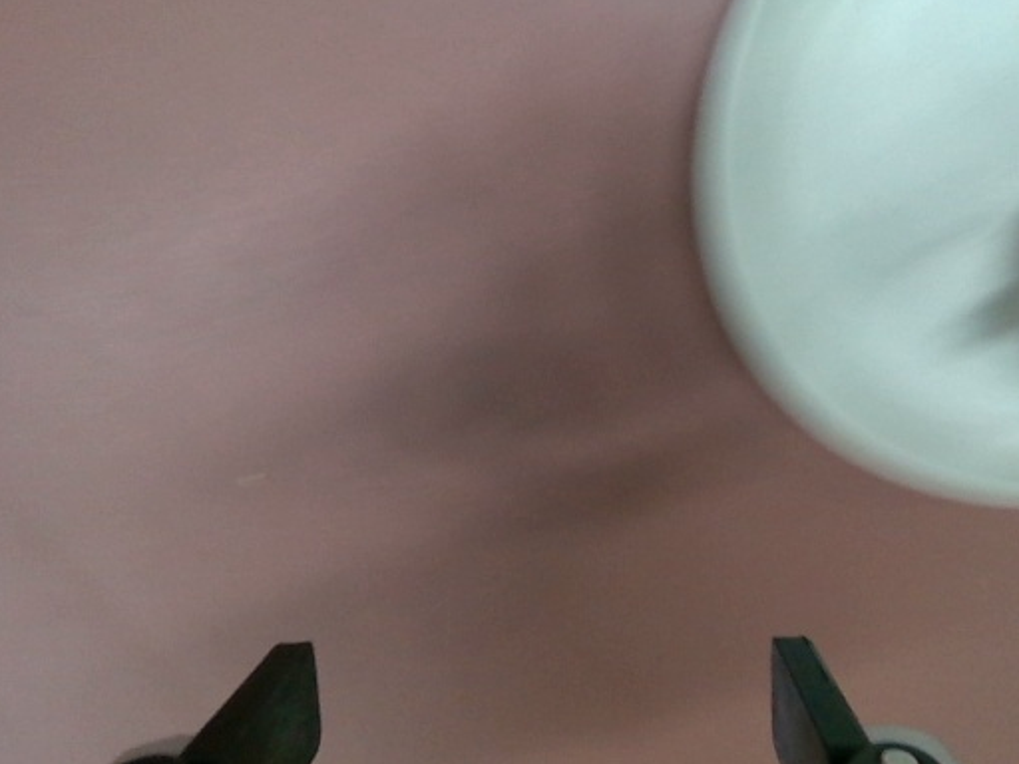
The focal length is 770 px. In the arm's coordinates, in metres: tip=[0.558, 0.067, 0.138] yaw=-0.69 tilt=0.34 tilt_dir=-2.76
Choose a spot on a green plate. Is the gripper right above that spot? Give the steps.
Green plate: pixel (888, 193)
Where the gripper would land: (624, 386)
Offset right in the picture ≈ 0.085 m
Offset up in the picture ≈ 0.074 m
Picture right, in the arm's axes = (cos(yaw), sin(yaw)) = (cos(-0.69), sin(-0.69)) = (0.771, -0.637)
Picture up, in the arm's axes = (-sin(yaw), cos(yaw)) = (0.637, 0.771)
Move = offset right × picture right + offset up × picture up = 0.085 × (0.771, -0.637) + 0.074 × (0.637, 0.771) = (0.113, 0.003) m
New position = tip + move = (0.558, 0.067) + (0.113, 0.003) = (0.671, 0.070) m
Distance to move = √(0.113² + 0.003²) = 0.113 m
Lined up (within 0.02 m)? 0.113 ≥ 0.02, so no
